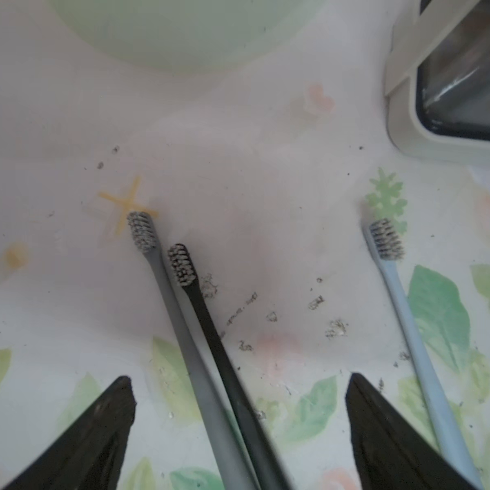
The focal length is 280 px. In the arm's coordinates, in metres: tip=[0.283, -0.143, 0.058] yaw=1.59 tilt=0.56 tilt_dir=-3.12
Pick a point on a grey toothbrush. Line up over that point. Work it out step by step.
Grey toothbrush: at (182, 331)
Going straight down, the gripper lands at: (243, 349)
Gap right in the image ≈ -0.031 m
Gap up in the image ≈ 0.010 m
Image right, in the arm's axes = (cos(yaw), sin(yaw)) = (cos(1.59), sin(1.59)) = (-0.019, 1.000)
Image up, in the arm's axes = (-sin(yaw), cos(yaw)) = (-1.000, -0.019)
Move = gap right * image right + gap up * image up = -0.031 * (-0.019, 1.000) + 0.010 * (-1.000, -0.019) = (-0.009, -0.031) m
New position = tip + move = (0.283, -0.143) + (-0.009, -0.031) = (0.274, -0.174) m
Distance to move = sqrt((-0.009)^2 + (-0.031)^2) = 0.032 m
Lined up to begin with (within 0.02 m)? 0.032 >= 0.02, so no
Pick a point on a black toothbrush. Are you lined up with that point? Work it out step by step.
Black toothbrush: at (210, 327)
Going straight down, the gripper lands at: (243, 349)
Gap right in the image ≈ -0.016 m
Gap up in the image ≈ 0.011 m
Image right, in the arm's axes = (cos(yaw), sin(yaw)) = (cos(1.59), sin(1.59)) = (-0.019, 1.000)
Image up, in the arm's axes = (-sin(yaw), cos(yaw)) = (-1.000, -0.019)
Move = gap right * image right + gap up * image up = -0.016 * (-0.019, 1.000) + 0.011 * (-1.000, -0.019) = (-0.011, -0.016) m
New position = tip + move = (0.283, -0.143) + (-0.011, -0.016) = (0.272, -0.159) m
Distance to move = sqrt((-0.011)^2 + (-0.016)^2) = 0.019 m
Lined up (within 0.02 m)? 0.019 < 0.02, so yes
